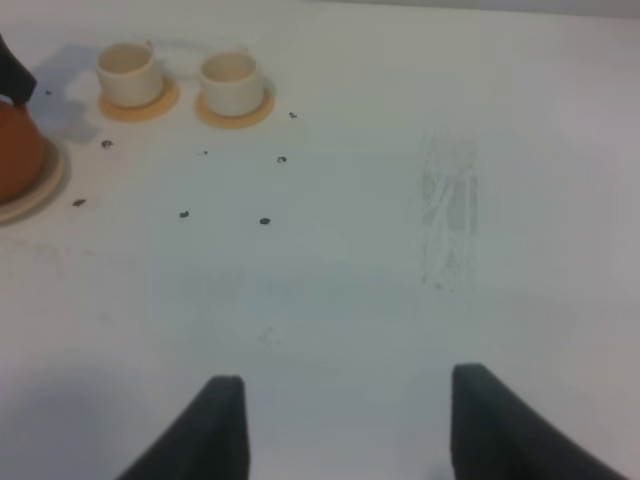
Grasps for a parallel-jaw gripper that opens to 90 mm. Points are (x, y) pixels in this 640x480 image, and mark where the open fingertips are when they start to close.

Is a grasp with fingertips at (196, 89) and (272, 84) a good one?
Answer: Yes

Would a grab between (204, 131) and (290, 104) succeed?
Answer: No

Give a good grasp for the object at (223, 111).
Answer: [[189, 106], [271, 79]]

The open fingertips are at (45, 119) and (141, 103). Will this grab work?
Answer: No

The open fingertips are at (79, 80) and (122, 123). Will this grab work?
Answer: No

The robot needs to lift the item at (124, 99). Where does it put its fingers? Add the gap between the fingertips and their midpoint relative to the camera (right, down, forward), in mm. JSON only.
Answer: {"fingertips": [[86, 91], [178, 76]], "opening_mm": 84, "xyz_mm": [-172, -149, 566]}

